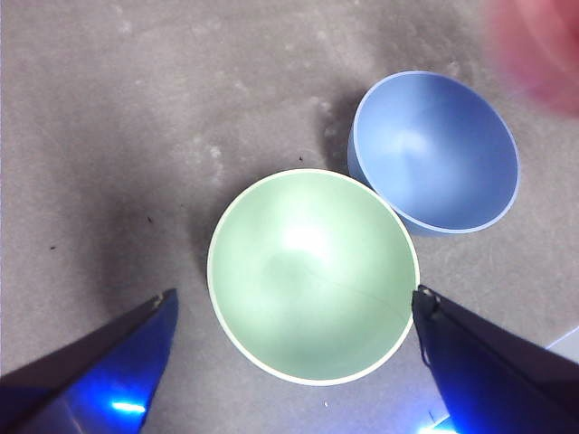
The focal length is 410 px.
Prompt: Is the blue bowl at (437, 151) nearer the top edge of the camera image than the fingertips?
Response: Yes.

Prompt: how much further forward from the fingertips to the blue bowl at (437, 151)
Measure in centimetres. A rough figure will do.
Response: Approx. 29 centimetres.

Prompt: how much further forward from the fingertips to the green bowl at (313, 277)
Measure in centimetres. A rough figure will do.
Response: Approx. 20 centimetres.

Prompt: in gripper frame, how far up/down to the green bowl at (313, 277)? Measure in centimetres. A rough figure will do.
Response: 10 centimetres down.

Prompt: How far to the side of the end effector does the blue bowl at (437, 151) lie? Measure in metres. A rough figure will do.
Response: 0.14 metres right.

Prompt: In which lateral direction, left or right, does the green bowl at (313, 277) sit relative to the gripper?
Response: Right.

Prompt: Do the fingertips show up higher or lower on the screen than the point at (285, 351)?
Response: Higher.

